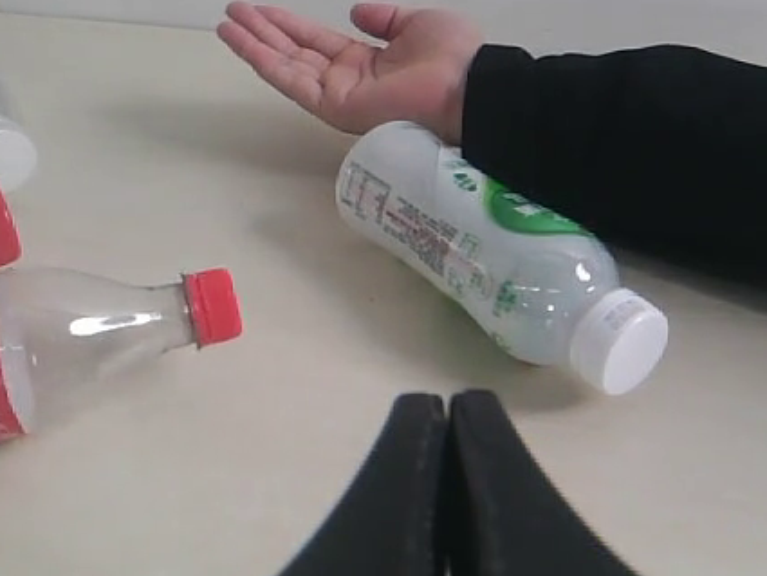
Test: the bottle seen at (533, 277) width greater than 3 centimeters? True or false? True
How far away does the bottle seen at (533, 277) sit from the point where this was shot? Approx. 35.6 centimeters
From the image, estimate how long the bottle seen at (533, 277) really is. Approx. 17.3 centimeters
